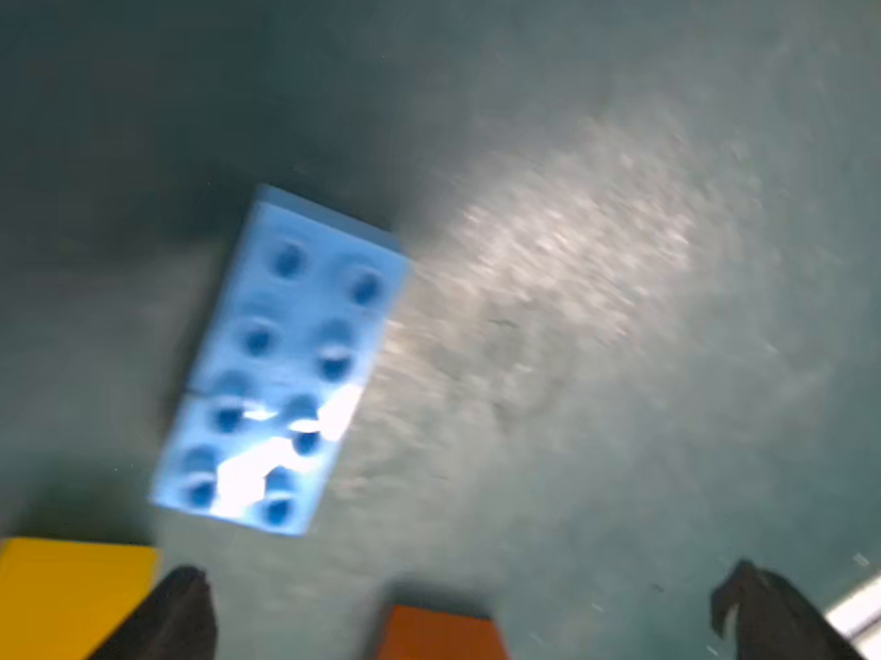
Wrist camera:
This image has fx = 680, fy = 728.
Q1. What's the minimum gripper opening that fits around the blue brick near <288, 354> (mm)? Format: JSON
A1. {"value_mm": 32}

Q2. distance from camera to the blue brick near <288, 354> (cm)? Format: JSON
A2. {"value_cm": 13.6}

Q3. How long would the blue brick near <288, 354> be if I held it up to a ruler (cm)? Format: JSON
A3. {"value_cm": 6.3}

